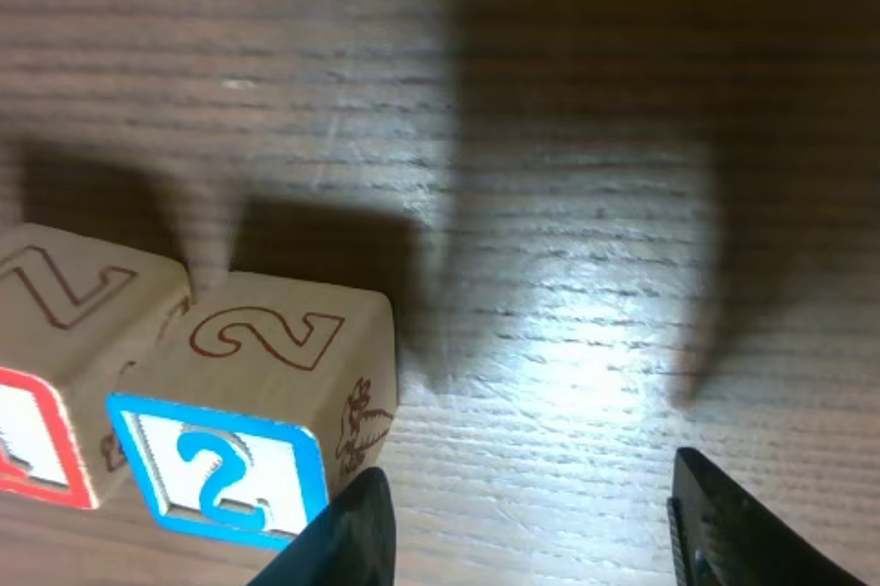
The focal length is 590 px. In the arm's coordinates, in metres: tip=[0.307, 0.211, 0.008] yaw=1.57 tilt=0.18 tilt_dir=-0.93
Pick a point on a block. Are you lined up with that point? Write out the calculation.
Block: pixel (59, 302)
Going straight down, the gripper lands at: (527, 432)
Offset right in the picture ≈ -0.068 m
Offset up in the picture ≈ 0.032 m
Picture right, in the arm's axes = (cos(yaw), sin(yaw)) = (cos(1.57), sin(1.57)) = (0.001, 1.000)
Picture up, in the arm's axes = (-sin(yaw), cos(yaw)) = (-1.000, 0.001)
Move = offset right × picture right + offset up × picture up = -0.068 × (0.001, 1.000) + 0.032 × (-1.000, 0.001) = (-0.032, -0.068) m
Goal = tip + move = (0.307, 0.211) + (-0.032, -0.068) = (0.275, 0.143) m
Length of the move = √((-0.032)² + (-0.068)²) = 0.075 m
Lined up (within 0.02 m)? 0.075 ≥ 0.02, so no
